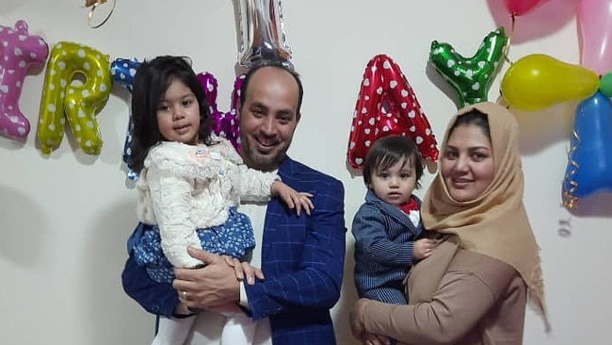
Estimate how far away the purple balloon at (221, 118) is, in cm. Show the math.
Endpoints: (240, 76), (236, 149)
Physical size ≈ 23.6 cm
Size in the image = √((240 - 236)² + (149 - 76)²) = 73 px
Focal length ≈ 700 px
Distance from the camera = focal length × physical size / size in the image = 700 × 23.6 / 73 = 226.3 cm
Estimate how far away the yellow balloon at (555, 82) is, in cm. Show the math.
Endpoints: (501, 96), (595, 73)
Physical size ≈ 30.4 cm
Size in the image = √((595 - 501)² + (96 - 73)²) = 97 px
Distance from the camera = focal length × physical size / size in the image = 700 × 30.4 / 97 = 219.4 cm
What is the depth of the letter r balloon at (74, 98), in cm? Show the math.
Endpoints: (66, 41), (48, 154)
Physical size ≈ 37.4 cm
Size in the image = √((66 - 48)² + (154 - 41)²) = 114 px
Distance from the camera = focal length × physical size / size in the image = 700 × 37.4 / 114 = 229.6 cm
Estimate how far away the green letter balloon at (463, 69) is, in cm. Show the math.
Endpoints: (503, 27), (458, 107)
Physical size ≈ 30.4 cm
Size in the image = √((503 - 458)² + (107 - 27)²) = 92 px
Distance from the camera = focal length × physical size / size in the image = 700 × 30.4 / 92 = 231.3 cm
